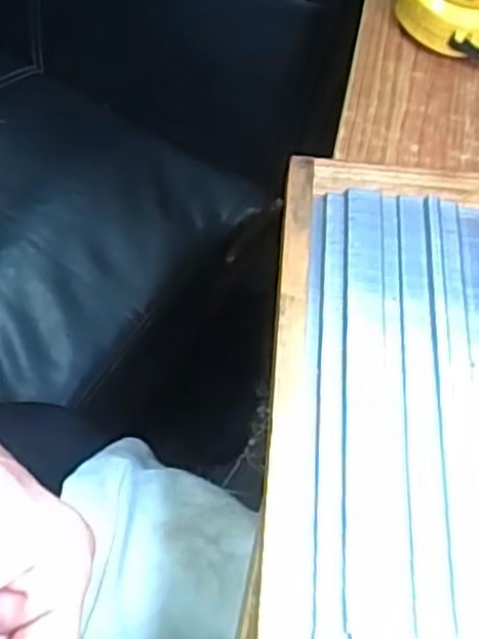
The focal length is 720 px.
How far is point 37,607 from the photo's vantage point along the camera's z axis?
9.34 inches

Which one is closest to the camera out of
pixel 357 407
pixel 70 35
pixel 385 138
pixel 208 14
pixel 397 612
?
pixel 397 612

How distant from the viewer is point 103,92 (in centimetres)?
89.0

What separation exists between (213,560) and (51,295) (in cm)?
38.0

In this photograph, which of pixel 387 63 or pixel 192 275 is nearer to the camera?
pixel 387 63

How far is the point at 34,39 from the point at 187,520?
28.26 inches

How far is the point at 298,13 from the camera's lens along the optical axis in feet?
2.312

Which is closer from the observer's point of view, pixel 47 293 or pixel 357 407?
pixel 357 407

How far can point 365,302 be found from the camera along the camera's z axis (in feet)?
1.070

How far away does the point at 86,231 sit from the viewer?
77.0cm

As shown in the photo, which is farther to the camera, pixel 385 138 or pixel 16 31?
pixel 16 31

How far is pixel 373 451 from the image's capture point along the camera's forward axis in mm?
297

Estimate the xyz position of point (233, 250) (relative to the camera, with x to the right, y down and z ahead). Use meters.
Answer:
(-0.008, -0.078, 0.811)

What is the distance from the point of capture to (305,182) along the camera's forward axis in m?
0.346

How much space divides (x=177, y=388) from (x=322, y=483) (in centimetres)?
60.8

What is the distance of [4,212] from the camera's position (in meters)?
0.763

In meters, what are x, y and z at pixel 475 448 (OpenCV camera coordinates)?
(0.093, 0.051, 0.303)

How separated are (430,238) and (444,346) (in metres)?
0.053

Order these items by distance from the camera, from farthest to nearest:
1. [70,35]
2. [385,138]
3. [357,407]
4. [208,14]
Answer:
[70,35], [208,14], [385,138], [357,407]

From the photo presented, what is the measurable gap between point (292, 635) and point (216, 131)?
0.691 meters

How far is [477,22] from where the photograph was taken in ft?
1.280

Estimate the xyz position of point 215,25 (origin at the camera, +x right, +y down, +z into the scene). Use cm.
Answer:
(-2.6, -32.5, 77.4)

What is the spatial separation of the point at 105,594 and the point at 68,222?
17.65 inches
